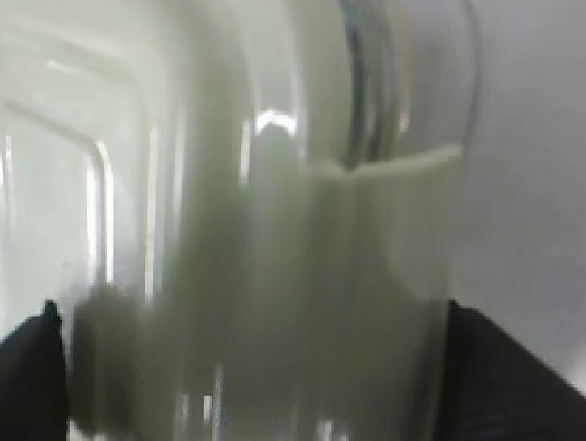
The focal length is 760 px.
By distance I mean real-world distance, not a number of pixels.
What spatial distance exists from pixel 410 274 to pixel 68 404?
0.061 metres

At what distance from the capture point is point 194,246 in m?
0.090

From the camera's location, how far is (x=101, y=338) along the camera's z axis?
0.361 ft

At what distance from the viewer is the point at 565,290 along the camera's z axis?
12.6 cm

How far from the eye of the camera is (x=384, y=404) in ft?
0.323

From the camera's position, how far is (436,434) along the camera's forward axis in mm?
118

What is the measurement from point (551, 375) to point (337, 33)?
2.00 inches

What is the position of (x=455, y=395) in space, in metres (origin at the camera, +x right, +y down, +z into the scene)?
(0.023, 0.025, 0.110)

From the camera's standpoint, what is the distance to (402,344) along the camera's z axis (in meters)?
0.097

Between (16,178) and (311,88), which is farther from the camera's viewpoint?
(16,178)

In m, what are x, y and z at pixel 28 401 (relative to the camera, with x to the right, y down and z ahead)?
(-0.035, 0.024, 0.100)

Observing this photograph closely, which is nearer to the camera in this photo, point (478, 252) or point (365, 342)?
point (365, 342)

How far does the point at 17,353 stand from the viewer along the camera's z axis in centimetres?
9.9

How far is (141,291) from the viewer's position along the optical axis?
99mm

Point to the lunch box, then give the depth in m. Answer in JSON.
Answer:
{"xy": [189, 215], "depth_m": 0.089}

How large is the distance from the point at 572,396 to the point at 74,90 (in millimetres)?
74

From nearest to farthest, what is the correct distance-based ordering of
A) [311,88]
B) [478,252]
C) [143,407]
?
[311,88] < [143,407] < [478,252]

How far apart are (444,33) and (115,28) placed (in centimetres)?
6.2
